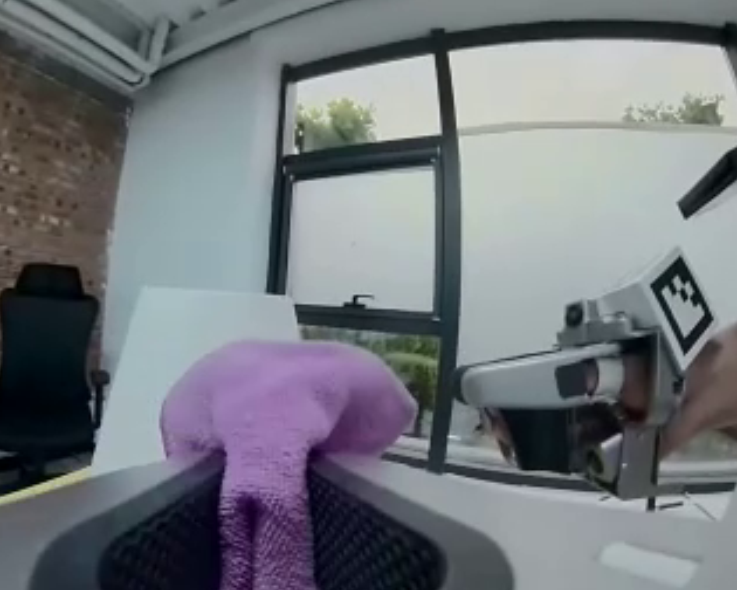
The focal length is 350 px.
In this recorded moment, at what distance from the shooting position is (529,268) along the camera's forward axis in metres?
1.604

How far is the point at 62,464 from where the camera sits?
55.85 inches

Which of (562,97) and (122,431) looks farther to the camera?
(562,97)

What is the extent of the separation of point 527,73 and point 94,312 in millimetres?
2516

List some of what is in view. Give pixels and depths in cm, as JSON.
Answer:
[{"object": "cloth", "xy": [288, 436], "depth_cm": 9.6}]

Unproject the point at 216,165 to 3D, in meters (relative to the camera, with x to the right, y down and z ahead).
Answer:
(-0.794, -0.713, 1.706)

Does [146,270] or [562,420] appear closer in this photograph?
[562,420]

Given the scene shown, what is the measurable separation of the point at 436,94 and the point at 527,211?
75.5cm

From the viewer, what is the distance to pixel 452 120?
5.484 feet

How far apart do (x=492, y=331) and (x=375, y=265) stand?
619 mm

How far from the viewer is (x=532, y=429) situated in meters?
0.252

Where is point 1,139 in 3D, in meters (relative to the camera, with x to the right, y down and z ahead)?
(-1.867, -0.841, 1.094)

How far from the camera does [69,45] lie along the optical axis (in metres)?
1.236

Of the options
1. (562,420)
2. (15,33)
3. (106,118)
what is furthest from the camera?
(106,118)

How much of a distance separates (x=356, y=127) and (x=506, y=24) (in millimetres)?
1015

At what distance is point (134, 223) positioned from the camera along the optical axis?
6.066ft

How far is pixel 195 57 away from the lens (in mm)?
1834

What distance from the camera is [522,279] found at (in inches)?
63.31
